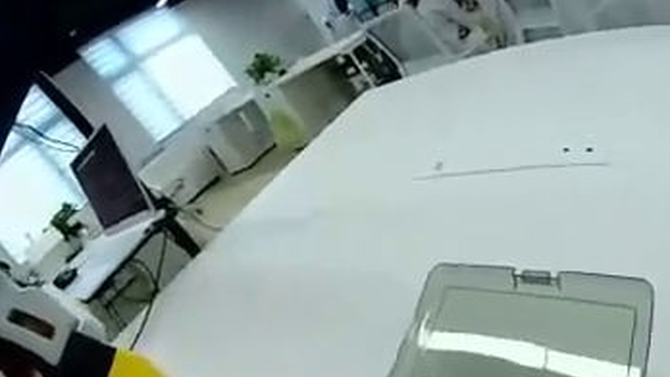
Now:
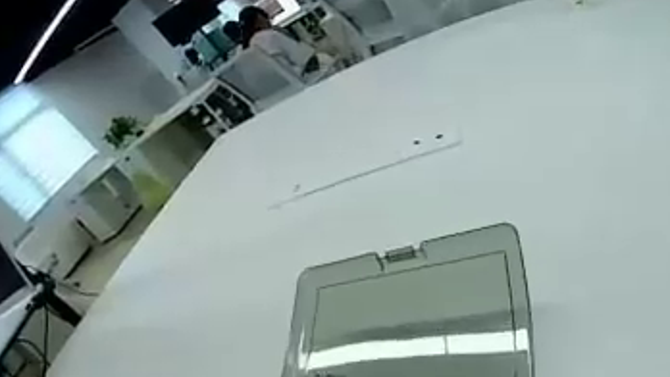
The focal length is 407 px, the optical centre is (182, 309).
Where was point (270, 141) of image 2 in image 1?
[416, 108]
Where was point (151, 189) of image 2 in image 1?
[287, 129]
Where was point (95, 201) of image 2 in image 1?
[229, 131]
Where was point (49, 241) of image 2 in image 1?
[177, 165]
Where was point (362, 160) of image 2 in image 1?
[509, 153]
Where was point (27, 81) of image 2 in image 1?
[170, 6]
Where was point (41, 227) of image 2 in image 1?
[171, 150]
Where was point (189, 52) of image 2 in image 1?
[339, 0]
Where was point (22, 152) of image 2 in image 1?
[159, 75]
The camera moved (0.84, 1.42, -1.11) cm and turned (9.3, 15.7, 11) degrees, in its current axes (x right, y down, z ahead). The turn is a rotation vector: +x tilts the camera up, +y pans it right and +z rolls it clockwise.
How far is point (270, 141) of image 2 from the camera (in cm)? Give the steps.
In image 1: (416, 108)
Lens distortion: too large to triangulate
Estimated depth ≈ 87.1 cm
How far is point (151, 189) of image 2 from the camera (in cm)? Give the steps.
In image 1: (287, 129)
Lens distortion: too large to triangulate
Estimated depth ≈ 395.9 cm
